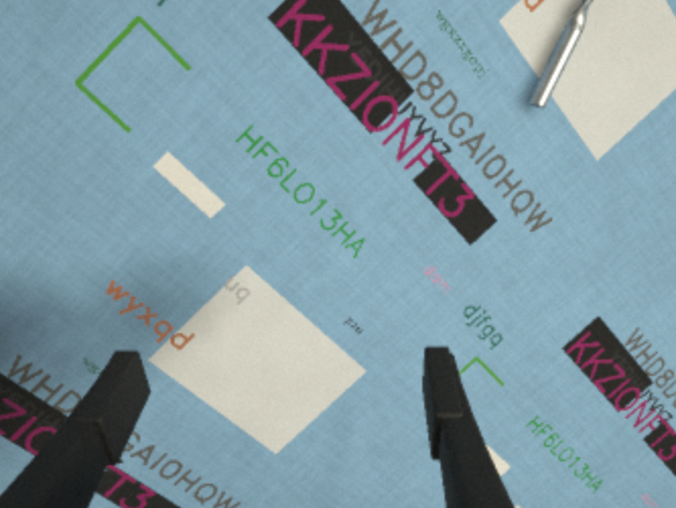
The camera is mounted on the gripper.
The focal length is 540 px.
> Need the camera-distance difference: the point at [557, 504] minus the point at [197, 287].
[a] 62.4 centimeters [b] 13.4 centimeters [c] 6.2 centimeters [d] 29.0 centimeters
[c] 6.2 centimeters
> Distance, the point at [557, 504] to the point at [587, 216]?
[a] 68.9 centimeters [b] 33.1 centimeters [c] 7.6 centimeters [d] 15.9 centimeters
[d] 15.9 centimeters
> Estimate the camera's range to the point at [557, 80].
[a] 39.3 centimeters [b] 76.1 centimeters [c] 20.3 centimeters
[c] 20.3 centimeters
